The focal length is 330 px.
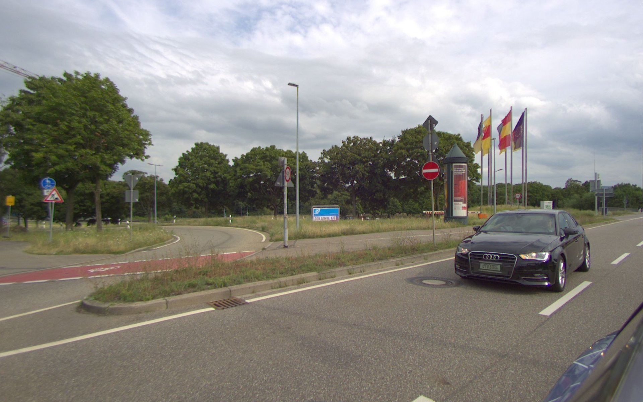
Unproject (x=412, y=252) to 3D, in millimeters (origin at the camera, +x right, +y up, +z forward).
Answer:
(2720, -1510, 9533)

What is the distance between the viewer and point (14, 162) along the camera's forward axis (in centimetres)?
2732

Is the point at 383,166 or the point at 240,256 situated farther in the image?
the point at 383,166

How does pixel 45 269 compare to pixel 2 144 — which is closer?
pixel 45 269

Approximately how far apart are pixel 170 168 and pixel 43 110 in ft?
103

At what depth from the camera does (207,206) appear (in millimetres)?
56890

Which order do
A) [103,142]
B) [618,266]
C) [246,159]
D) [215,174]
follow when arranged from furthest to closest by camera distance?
[215,174], [246,159], [103,142], [618,266]

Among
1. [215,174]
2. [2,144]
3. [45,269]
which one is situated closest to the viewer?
[45,269]

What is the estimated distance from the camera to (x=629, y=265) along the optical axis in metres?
7.93

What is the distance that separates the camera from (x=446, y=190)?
2252 centimetres

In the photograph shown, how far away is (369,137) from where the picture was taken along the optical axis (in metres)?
50.7

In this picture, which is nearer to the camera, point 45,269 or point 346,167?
point 45,269

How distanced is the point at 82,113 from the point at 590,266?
30688mm

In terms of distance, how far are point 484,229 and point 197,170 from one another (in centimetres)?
5146

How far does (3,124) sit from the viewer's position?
2698 centimetres

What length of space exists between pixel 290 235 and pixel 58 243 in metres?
11.6

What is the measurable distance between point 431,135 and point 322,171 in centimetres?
1505

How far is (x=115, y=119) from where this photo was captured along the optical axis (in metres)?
24.9

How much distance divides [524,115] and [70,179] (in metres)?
73.0

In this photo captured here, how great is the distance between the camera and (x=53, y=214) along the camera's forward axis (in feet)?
215

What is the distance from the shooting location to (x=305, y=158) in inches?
2045

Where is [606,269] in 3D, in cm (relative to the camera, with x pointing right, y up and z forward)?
(657, -158, 755)

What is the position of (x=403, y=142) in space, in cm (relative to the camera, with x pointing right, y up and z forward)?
(1116, 680, 4321)
